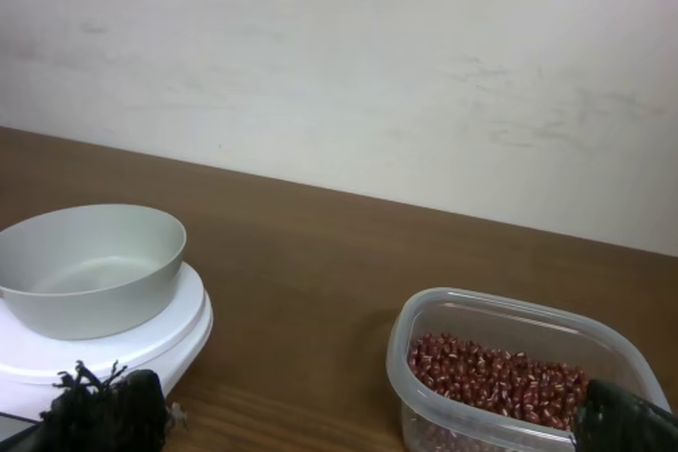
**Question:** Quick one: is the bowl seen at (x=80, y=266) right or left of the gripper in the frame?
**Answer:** Left.

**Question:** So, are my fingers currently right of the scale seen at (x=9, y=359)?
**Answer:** Yes.

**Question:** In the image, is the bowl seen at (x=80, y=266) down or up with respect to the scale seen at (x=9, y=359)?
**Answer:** Up.

